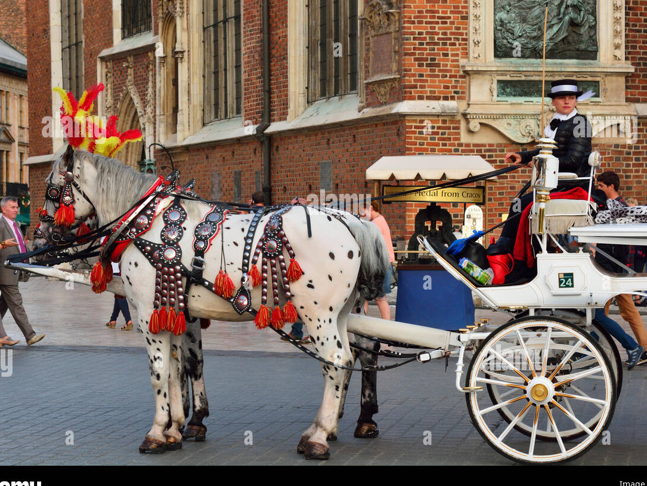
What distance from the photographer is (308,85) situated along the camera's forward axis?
22.7 meters

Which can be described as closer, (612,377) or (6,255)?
(612,377)

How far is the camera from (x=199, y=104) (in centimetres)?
2719

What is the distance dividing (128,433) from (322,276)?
1.98 m

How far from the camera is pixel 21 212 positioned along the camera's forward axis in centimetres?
5738

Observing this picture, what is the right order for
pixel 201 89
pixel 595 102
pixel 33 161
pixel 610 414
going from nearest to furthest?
pixel 610 414 < pixel 595 102 < pixel 201 89 < pixel 33 161

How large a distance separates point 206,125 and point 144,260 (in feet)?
66.3

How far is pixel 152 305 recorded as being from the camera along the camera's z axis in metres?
7.10

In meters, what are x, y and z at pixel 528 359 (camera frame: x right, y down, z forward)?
(1.27, 0.72, 6.51)

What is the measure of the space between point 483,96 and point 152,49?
13.7 meters

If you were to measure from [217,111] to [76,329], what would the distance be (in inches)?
475

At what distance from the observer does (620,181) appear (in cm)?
1882

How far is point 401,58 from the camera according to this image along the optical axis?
18501mm

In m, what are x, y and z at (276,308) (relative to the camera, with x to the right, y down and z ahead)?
(-0.31, 0.43, 6.99)

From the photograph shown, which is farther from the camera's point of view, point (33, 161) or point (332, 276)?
point (33, 161)

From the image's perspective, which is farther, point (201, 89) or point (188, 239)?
point (201, 89)

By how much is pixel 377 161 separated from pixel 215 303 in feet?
36.6

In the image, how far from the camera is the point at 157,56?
28679 millimetres

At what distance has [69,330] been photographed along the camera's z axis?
15.4 metres

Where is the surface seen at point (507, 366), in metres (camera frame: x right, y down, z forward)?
(1.15, 0.78, 6.62)

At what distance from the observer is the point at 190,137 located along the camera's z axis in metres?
27.0

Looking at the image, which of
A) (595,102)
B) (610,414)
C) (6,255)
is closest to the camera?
(610,414)
